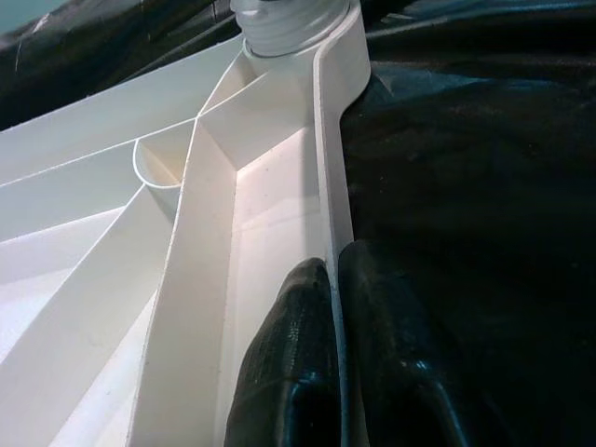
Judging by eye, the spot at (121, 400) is 13 centimeters from the camera.
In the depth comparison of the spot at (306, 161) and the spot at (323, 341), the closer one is the spot at (323, 341).
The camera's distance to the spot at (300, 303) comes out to 7 centimeters.
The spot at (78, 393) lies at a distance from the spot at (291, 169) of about 12 centimeters.
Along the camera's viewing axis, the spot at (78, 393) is 13 centimeters out.
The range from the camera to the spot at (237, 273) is 14 centimeters.
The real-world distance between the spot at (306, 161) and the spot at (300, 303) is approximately 10 centimeters.
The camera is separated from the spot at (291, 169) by 17 centimeters.
